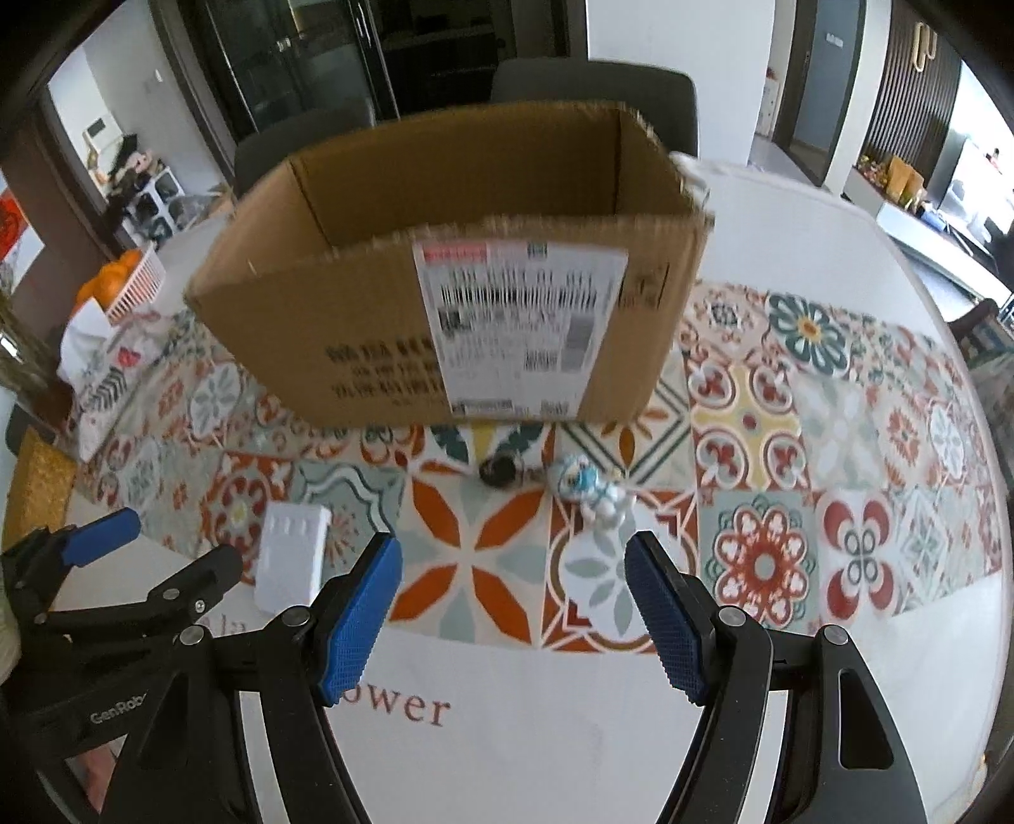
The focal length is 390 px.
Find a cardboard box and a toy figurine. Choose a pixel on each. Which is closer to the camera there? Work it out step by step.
Cardboard box: at (417, 262), depth ≈ 12.6 cm
Toy figurine: at (571, 476), depth ≈ 20.9 cm
Depths: 12.6 < 20.9
Answer: cardboard box
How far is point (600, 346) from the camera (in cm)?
17.0
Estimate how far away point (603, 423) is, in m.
0.242
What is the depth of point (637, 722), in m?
0.167
